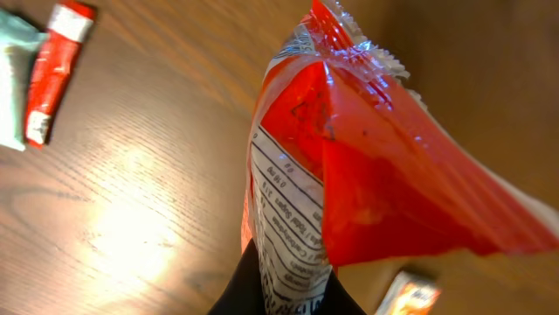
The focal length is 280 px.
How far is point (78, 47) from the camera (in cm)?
28.5
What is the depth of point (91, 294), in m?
0.355
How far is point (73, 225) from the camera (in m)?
0.332
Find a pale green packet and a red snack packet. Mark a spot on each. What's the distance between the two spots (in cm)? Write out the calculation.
Pale green packet: at (22, 38), depth ≈ 26.6 cm
Red snack packet: at (72, 16), depth ≈ 27.4 cm
Gap in the image plane ≈ 4.9 cm
Depth gap = 27.4 - 26.6 = 0.8 cm
Total distance = √(gap in the image plane² + depth gap²) = √(4.9² + 0.8²) = 5.0 cm
